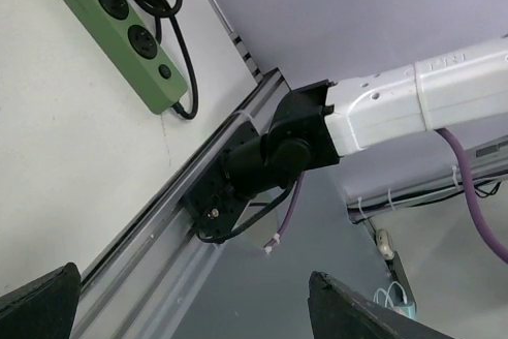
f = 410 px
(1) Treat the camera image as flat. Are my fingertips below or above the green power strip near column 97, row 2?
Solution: Below.
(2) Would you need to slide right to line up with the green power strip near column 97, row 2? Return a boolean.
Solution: False
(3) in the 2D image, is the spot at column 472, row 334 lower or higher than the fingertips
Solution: Lower.
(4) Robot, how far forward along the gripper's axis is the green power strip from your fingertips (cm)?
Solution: 32.0 cm.
